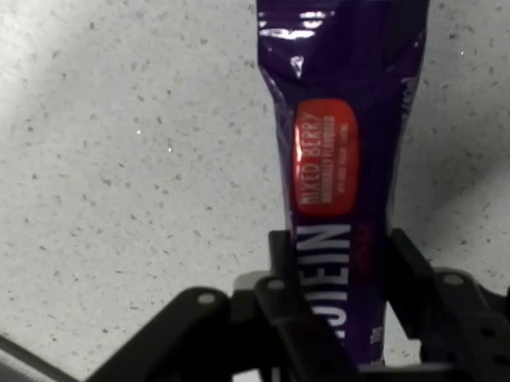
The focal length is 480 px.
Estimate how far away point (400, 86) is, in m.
0.130
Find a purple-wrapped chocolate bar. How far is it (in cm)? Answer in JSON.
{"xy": [342, 34], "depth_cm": 12.3}
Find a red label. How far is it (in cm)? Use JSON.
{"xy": [325, 151], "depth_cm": 13.6}
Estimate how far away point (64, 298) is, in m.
0.235
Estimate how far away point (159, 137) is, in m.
0.202
